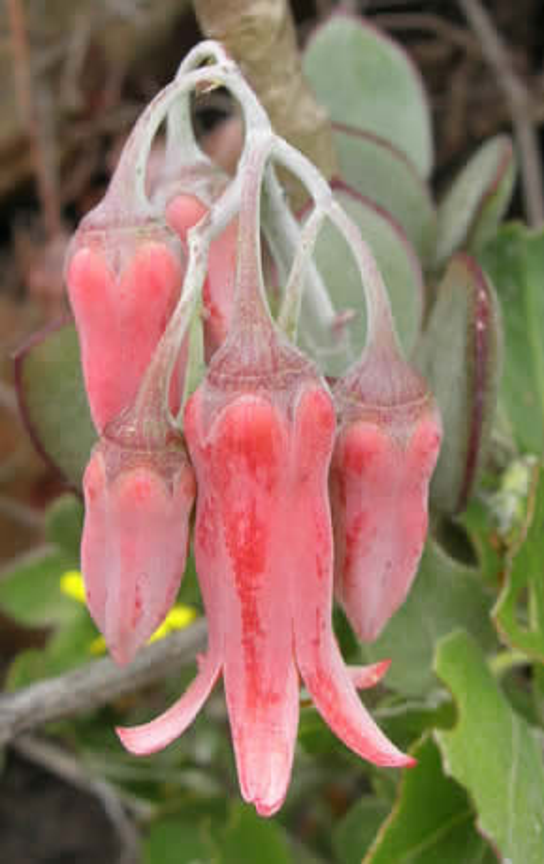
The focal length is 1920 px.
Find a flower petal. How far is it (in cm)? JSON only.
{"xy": [317, 595], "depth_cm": 12.3}
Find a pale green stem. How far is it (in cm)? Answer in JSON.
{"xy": [354, 241], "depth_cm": 12.5}
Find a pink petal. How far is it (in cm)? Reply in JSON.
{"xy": [251, 592], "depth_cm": 12.1}
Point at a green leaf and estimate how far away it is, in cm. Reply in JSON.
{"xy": [462, 377], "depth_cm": 14.7}
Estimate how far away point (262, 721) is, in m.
0.121
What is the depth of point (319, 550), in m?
0.122
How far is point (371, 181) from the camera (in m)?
0.177
